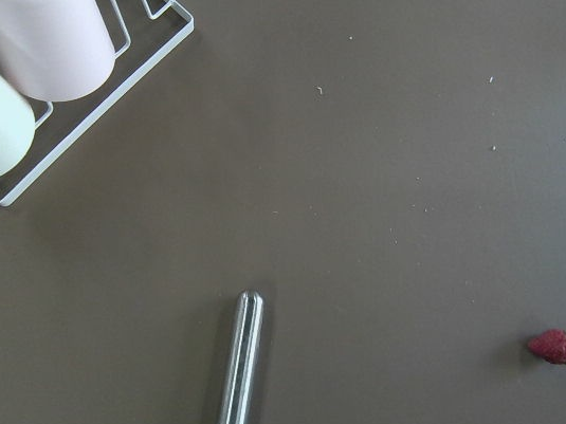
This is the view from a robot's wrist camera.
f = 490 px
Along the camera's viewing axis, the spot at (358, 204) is 0.445 metres out.
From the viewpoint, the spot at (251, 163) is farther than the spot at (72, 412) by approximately 0.061 metres.
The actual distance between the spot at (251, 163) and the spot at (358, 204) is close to 0.103 metres.
